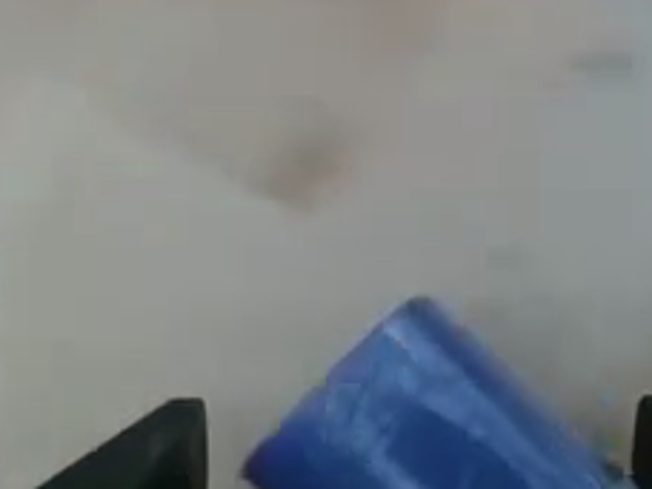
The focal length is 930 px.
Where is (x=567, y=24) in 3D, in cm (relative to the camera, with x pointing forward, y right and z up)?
(12.8, 3.3, 3.0)

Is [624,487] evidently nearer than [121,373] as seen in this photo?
Yes

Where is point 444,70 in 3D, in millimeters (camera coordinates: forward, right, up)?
(130, 17, 24)

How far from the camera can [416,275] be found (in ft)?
0.409

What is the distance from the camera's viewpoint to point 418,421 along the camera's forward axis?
97 mm

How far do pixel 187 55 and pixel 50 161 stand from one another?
25mm

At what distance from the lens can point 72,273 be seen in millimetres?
131

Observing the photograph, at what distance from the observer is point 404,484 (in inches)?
3.75

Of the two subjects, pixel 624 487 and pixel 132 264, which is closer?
pixel 624 487

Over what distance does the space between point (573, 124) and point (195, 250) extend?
0.179ft

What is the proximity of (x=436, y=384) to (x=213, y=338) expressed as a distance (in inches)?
1.56

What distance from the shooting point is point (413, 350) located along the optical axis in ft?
0.329

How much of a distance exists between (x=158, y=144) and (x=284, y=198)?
2.0 centimetres

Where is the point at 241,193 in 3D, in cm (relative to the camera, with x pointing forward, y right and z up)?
(13.0, -1.2, 0.7)

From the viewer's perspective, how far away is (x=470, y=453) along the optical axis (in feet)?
0.312

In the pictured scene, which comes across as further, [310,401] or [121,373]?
[121,373]

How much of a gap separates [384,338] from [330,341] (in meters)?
0.024

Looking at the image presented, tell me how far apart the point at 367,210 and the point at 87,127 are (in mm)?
43

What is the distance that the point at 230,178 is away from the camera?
0.429 feet

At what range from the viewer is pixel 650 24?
4.99 inches

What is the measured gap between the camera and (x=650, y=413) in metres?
0.103
